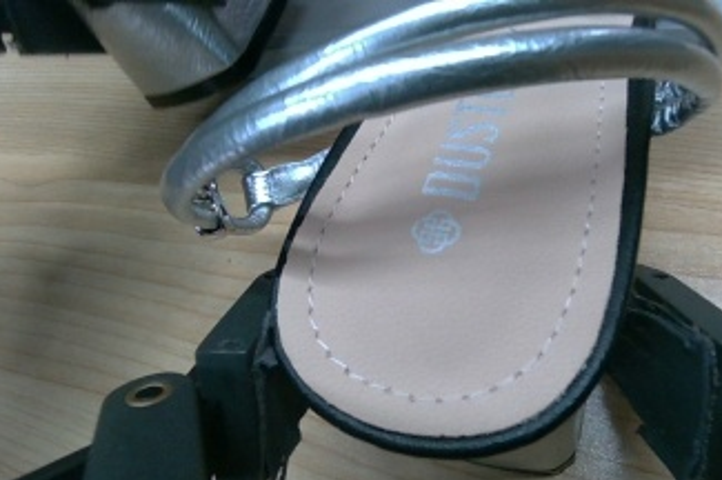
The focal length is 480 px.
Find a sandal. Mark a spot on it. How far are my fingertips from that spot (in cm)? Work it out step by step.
Where the fingertips would meet: at (454, 294), depth: about 11.2 cm
Sandal: at (454, 267), depth: about 6.9 cm
Ahead = object depth - fingertip depth = 6.9 - 11.2 = -4.3 cm
Right of the fingertips: about -0.3 cm
Down from the fingertips: about -0.6 cm
Total distance = sqrt(ahead^2 + right^2 + down^2) = sqrt((-4.3)^2 + (-0.3)^2 + (-0.6)^2) = 4.4 cm
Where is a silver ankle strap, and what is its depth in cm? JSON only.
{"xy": [405, 63], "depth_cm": 4.8}
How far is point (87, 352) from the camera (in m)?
0.151
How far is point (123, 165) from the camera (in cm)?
19.1
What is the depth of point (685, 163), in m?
0.124
